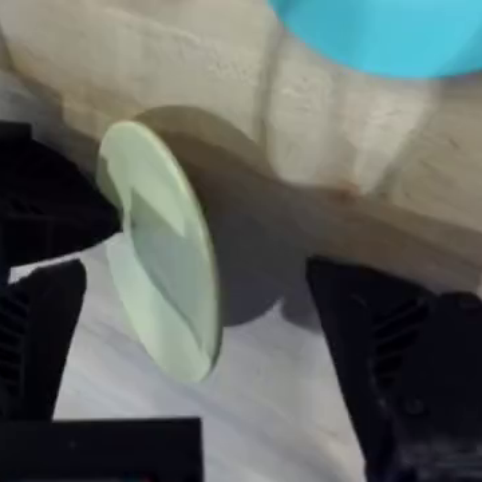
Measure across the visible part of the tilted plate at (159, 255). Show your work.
Physical size ≈ 10.8 cm
Edges: (127, 121), (192, 381)
Apparent size = √((192 − 127)² + (381 − 121)²) = 268 px
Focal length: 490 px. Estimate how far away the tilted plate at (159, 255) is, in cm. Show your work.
Depth = focal length × physical size / apparent size = 490 × 10.8 / 268 = 19.7 cm
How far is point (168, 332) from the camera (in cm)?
21.7
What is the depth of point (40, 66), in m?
0.238
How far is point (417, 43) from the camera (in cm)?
14.4
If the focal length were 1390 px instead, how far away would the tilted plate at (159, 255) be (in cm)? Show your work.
Depth = focal length × physical size / apparent size = 1390 × 10.8 / 268 = 56.0 cm
